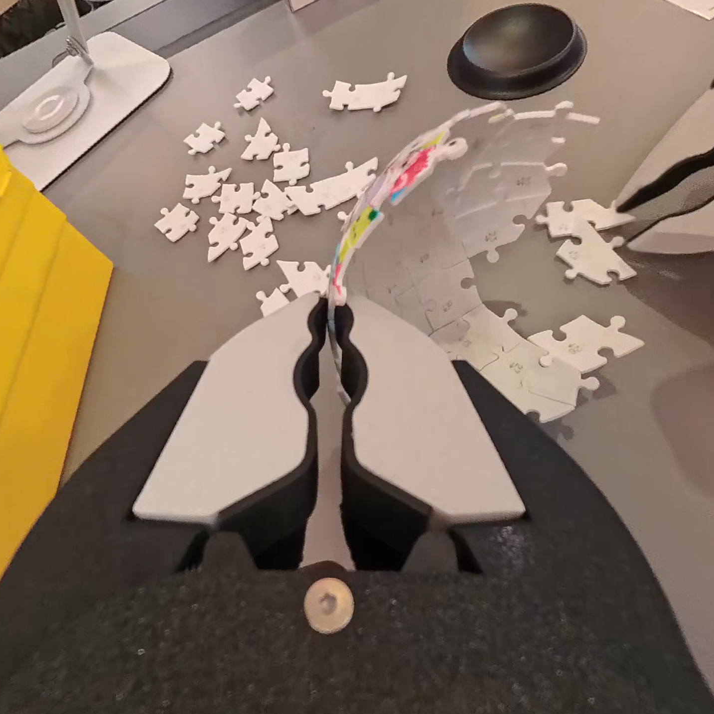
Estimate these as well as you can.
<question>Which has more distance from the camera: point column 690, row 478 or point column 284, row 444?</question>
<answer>Point column 690, row 478</answer>
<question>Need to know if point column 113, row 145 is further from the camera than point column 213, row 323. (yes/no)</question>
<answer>Yes</answer>
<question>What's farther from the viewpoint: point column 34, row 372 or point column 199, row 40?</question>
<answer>Point column 199, row 40</answer>
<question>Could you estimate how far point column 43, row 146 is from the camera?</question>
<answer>Approximately 35.8 centimeters</answer>
